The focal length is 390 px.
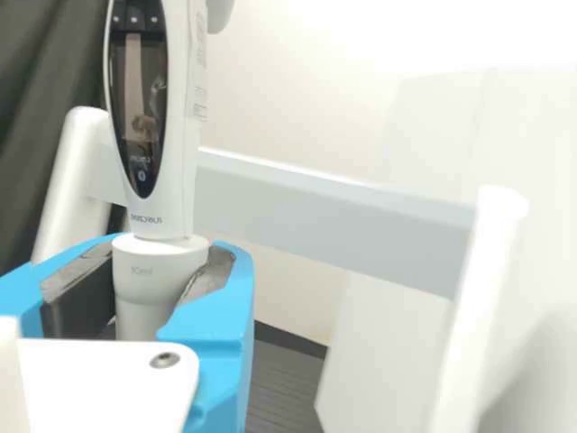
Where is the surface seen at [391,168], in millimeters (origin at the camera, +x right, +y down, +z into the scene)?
(111, -54, 440)

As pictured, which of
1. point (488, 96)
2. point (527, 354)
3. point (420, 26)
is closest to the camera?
point (527, 354)

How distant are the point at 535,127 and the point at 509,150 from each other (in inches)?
0.93

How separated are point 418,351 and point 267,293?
0.769m

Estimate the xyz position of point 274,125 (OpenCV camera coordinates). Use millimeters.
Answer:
(-46, -233, 1011)

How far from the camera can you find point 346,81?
37.11 inches

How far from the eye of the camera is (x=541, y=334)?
0.248 metres

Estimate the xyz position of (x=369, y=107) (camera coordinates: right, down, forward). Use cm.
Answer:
(18.3, -25.8, 93.6)

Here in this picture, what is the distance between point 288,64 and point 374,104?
23.6 cm

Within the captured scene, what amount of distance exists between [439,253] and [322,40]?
85.4 cm

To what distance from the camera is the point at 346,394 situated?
1.512 ft

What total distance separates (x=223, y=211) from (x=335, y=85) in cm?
78.5

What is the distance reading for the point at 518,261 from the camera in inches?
10.61

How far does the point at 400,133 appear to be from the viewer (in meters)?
0.431

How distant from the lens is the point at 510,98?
292 millimetres

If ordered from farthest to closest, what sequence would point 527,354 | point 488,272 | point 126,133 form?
point 527,354 → point 488,272 → point 126,133

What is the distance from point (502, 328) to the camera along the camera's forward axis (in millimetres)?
276

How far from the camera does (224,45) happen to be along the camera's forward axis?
1.027m

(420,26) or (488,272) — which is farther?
(420,26)

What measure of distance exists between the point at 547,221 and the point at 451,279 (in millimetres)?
93

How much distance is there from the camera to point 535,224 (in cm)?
26.1

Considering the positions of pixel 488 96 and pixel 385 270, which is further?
pixel 488 96

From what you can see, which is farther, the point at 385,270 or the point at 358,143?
the point at 358,143
